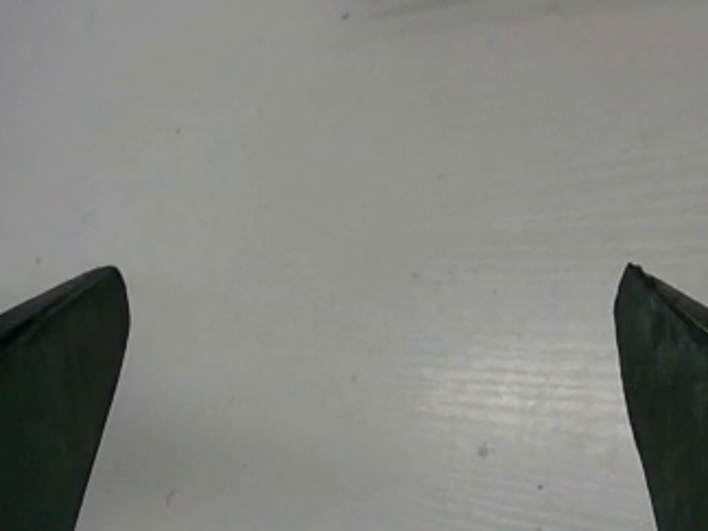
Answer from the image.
The estimated depth of point <331, 409> from the camera is 12.1 inches.
The estimated depth of point <403, 333> from the camera is 11.6 inches.
The estimated depth of point <125, 136> from the camera is 18.0 inches.
The estimated depth of point <42, 1> from the camera is 23.2 inches.
The estimated depth of point <355, 184> from the camera is 13.1 inches.
The estimated depth of point <202, 484> from the camera is 13.4 inches.
